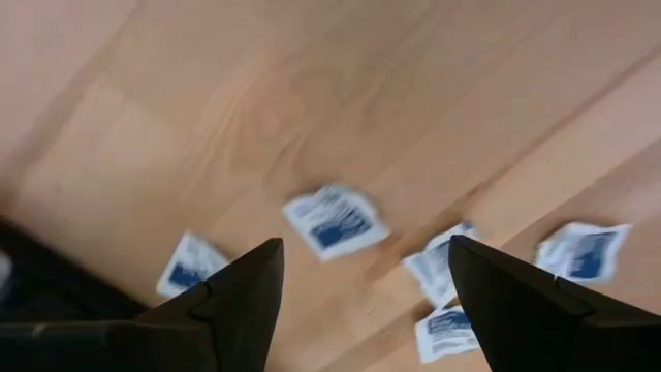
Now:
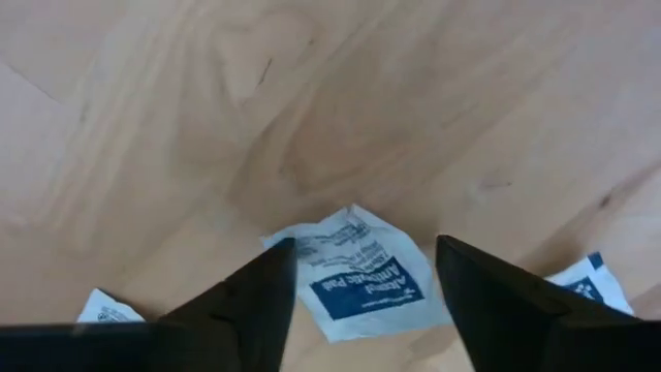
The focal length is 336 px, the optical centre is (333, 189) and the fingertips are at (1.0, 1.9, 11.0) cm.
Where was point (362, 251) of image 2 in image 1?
[337, 208]
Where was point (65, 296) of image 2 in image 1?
[171, 231]
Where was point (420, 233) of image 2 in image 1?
[372, 199]
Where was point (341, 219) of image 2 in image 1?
[326, 190]
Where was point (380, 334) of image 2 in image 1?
[348, 252]
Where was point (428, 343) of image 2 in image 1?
[377, 268]
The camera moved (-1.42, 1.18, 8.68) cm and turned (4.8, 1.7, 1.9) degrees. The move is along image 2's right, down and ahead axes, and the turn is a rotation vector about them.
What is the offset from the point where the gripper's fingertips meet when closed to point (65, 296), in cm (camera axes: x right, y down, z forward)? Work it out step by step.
In image 1: (171, 231)
Lens distortion: small
With the camera's turn undone = (171, 231) rotated by (-4.8, -1.7, -1.9) degrees = (158, 267)
Shift in x = 158 - 65 = 93 px
Pixels from centre = 158 - 333 = -175 px
Depth = (focal length * move right - pixels from centre * move ahead) / shift = (336 * (-1.42) - (-175) * 8.68) / 93 = (-477.12 - (-1519)) / 93 = 1041.88 / 93 = 11.2 cm
Right of the camera ~ -9.1 cm
Down from the camera ~ 3.6 cm
Offset = (right, down, depth) - fingertips = (-9.1, 3.6, 11.2) - (1.0, 1.9, 11.0) = (-10.1, 1.7, 0.2) cm
Would closing now pinch that exact spot? no
